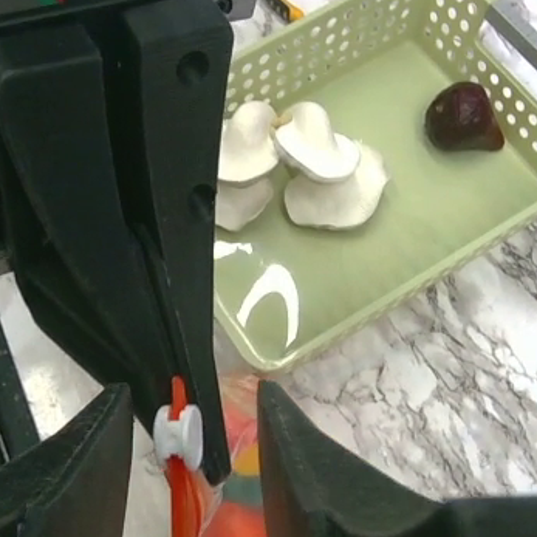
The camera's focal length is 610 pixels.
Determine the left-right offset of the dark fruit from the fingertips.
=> 190mm to the right
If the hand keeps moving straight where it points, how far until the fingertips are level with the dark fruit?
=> roughly 319mm
